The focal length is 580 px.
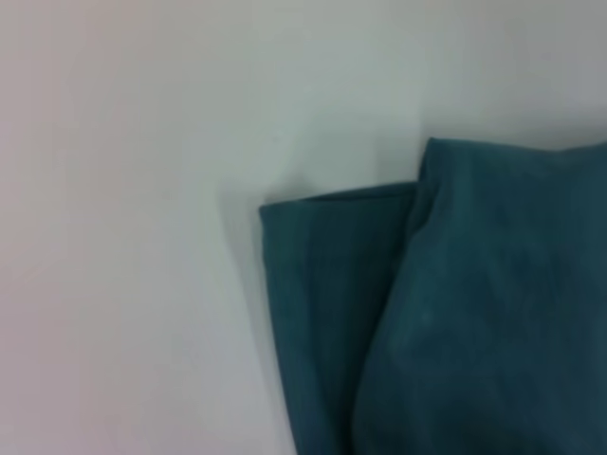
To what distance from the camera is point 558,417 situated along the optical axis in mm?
207

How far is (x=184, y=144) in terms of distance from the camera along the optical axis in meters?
0.202

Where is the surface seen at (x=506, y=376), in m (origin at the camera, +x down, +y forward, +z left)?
(0.051, 0.205, -0.074)

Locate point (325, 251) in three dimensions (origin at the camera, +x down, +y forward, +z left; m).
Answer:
(0.007, 0.199, -0.010)

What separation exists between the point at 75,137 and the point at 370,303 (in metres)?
0.114

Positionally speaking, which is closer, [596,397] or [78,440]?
[78,440]

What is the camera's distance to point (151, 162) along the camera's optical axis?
7.80 inches

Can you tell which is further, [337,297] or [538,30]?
[538,30]

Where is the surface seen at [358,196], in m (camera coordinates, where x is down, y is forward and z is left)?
(-0.013, 0.207, -0.022)

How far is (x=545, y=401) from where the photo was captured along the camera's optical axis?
0.207m

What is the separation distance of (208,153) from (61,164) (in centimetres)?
4.8

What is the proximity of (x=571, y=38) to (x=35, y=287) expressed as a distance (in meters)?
0.231

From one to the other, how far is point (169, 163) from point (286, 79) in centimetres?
5.4

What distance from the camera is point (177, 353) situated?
19.0 centimetres

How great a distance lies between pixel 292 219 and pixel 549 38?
0.140 metres

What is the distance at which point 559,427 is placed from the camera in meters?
0.207

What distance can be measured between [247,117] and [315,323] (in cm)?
7.8

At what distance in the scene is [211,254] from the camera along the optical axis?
19.7 cm

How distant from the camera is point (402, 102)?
0.223 m

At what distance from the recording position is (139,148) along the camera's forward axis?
0.198 metres
